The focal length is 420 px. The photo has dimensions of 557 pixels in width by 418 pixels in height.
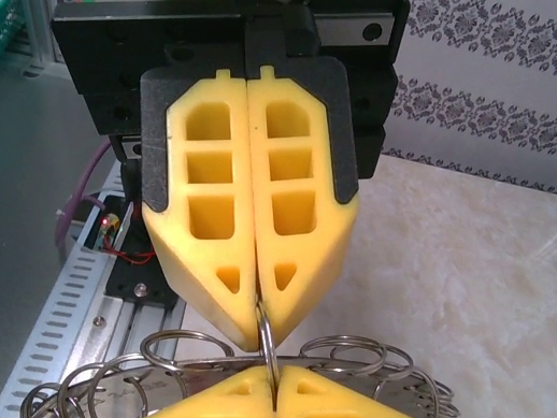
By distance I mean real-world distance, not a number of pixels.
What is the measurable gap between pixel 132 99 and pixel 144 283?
0.327m

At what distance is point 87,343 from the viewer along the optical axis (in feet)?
1.237

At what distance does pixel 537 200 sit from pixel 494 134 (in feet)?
0.436

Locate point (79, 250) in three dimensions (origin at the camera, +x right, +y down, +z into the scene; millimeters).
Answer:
(-211, 44, 441)

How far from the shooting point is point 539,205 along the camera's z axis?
0.703 meters

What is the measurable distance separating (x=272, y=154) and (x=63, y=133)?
1.773 ft

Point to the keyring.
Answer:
[266,339]

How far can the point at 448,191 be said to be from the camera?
0.671 metres

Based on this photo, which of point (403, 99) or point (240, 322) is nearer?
point (240, 322)

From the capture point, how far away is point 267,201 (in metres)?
0.096

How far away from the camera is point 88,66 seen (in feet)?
0.398

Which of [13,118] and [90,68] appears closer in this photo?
[90,68]

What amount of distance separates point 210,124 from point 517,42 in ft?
2.218

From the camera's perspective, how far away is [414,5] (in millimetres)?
601

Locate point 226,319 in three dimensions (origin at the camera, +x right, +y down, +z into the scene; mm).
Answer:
(-12, 25, 93)

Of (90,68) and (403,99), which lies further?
(403,99)

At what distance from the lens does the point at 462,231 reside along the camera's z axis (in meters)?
0.610

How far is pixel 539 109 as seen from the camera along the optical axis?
2.311 feet
